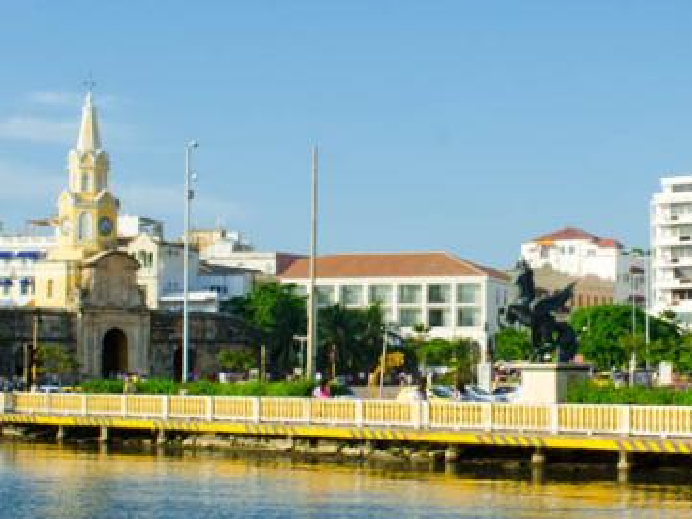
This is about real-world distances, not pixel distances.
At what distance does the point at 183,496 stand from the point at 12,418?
30626 millimetres

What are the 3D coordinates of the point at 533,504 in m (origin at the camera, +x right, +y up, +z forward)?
(4.60, -6.01, 36.56)

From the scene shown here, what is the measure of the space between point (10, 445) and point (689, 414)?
105ft

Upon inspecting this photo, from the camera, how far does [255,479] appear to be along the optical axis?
146 feet

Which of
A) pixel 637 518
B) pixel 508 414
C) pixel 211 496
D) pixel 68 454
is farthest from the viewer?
pixel 68 454

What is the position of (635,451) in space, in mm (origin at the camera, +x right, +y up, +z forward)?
(8403, -5579, 43198)

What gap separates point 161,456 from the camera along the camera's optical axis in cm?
5626

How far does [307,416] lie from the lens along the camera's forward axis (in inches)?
2142

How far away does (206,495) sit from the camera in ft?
131

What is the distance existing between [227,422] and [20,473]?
11.2 metres

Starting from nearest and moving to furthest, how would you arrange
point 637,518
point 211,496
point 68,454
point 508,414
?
1. point 637,518
2. point 211,496
3. point 508,414
4. point 68,454

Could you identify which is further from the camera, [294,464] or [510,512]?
[294,464]

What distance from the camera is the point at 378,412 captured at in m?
52.2

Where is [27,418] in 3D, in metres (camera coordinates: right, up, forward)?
(-13.98, -7.03, 67.56)

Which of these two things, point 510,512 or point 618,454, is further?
point 618,454

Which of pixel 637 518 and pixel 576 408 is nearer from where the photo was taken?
pixel 637 518

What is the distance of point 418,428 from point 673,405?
8.97 meters

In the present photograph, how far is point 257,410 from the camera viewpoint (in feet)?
185

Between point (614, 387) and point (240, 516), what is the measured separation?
57.7ft

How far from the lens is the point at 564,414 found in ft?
150

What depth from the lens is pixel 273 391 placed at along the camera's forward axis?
2377 inches

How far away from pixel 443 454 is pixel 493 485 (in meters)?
8.51

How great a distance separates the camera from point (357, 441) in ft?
176
